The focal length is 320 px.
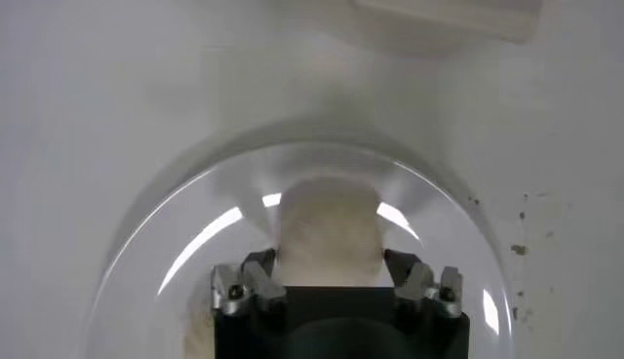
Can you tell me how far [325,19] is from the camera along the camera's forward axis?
24.7cm

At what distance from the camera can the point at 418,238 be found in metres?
0.25

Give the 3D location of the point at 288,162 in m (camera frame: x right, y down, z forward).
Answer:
(-0.019, -0.013, 0.223)

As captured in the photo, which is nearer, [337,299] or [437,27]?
[337,299]

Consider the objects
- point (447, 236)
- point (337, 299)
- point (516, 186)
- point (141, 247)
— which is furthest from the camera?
point (516, 186)

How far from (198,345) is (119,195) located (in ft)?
0.41

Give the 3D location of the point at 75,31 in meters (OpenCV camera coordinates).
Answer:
(-0.172, -0.107, 0.227)

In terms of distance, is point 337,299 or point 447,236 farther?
point 447,236

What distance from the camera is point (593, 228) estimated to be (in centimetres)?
28.2

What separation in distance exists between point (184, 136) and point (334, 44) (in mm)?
135

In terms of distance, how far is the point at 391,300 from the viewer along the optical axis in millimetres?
154

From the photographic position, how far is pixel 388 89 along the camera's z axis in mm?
255

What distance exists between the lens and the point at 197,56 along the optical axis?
0.24 m

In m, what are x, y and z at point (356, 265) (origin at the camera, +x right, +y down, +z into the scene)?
(0.034, 0.070, 0.263)

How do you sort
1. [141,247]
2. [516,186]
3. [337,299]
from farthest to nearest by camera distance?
[516,186] > [141,247] > [337,299]

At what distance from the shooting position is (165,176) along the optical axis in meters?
0.24

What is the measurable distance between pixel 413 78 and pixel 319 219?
0.14 metres

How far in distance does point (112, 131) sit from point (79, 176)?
1.59 inches

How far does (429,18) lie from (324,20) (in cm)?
8.7

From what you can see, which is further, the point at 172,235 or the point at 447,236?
the point at 447,236

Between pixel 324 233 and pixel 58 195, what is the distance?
0.644 ft

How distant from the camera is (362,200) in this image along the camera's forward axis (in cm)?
24.1

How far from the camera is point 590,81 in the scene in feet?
0.91
